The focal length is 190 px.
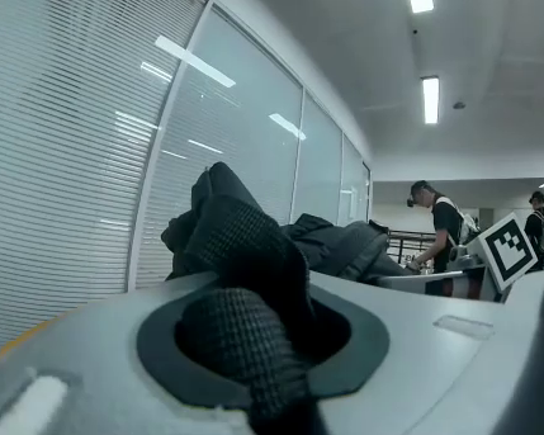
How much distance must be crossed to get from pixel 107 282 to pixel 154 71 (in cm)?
92.9

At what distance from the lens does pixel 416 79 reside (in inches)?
82.60

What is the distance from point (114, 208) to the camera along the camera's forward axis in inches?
24.02

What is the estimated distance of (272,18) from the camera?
1079 mm

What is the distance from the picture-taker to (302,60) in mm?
1477

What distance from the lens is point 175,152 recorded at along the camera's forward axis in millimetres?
764

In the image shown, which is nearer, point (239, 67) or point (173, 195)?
point (173, 195)

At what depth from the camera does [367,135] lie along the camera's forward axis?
3457 mm

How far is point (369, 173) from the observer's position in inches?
154.02

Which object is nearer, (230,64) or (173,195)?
(173,195)

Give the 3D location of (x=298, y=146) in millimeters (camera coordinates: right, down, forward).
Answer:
(234, -593, 1541)

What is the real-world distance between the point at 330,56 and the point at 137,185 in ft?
8.696

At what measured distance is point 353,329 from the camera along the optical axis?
0.216 ft

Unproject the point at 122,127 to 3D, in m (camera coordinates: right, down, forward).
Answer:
(-0.588, -0.330, 0.563)

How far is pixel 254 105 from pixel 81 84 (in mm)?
953

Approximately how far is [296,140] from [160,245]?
1271mm

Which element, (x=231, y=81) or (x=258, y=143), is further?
(x=258, y=143)

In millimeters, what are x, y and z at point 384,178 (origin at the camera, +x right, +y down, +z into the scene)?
(2464, -763, 3846)

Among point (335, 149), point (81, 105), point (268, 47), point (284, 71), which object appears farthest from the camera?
point (335, 149)

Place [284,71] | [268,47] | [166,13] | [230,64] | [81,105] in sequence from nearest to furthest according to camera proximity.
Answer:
[81,105] → [166,13] → [230,64] → [268,47] → [284,71]

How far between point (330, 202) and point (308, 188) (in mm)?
550

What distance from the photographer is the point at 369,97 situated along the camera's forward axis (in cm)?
258.4

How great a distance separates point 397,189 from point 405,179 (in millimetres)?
475
